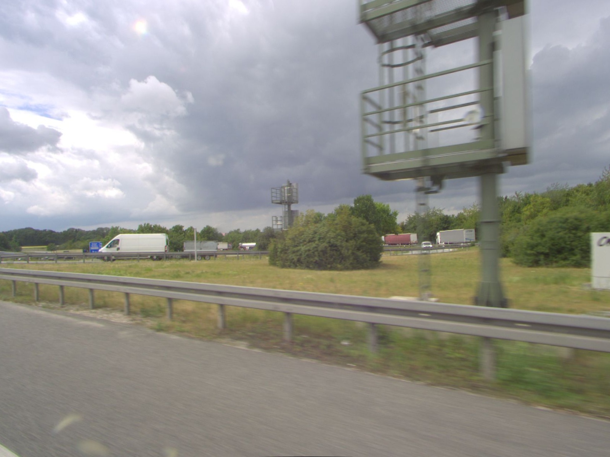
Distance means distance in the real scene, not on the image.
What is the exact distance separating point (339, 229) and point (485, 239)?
57.1 ft

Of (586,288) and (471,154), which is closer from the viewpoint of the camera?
(471,154)

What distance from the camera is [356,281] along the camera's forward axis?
14.1m

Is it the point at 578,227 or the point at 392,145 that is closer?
the point at 392,145

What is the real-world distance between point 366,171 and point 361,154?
26 centimetres

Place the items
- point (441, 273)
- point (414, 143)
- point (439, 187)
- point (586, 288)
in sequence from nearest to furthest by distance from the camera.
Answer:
point (414, 143) < point (439, 187) < point (586, 288) < point (441, 273)

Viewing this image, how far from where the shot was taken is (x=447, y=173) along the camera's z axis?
231 inches

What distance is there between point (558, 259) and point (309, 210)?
1432 centimetres

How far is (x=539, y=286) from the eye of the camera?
13373 mm

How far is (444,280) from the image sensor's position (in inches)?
597

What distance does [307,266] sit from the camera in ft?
70.4

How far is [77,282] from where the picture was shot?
842 centimetres

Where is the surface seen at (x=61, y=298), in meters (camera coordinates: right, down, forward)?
(-5.87, 1.63, 9.03)

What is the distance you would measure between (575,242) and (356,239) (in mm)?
11871

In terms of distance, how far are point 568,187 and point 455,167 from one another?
89710 millimetres

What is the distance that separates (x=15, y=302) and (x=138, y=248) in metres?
25.9

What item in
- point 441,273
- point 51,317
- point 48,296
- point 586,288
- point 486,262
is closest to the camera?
point 486,262

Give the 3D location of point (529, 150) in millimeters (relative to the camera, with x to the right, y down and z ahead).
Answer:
(2959, -989, 4930)

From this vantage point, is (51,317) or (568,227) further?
(568,227)

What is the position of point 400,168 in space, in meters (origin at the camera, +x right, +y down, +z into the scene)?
(1.40, -0.85, 5.51)

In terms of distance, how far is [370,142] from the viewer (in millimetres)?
6071

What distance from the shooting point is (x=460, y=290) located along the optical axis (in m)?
11.4

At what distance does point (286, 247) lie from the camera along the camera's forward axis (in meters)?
23.2
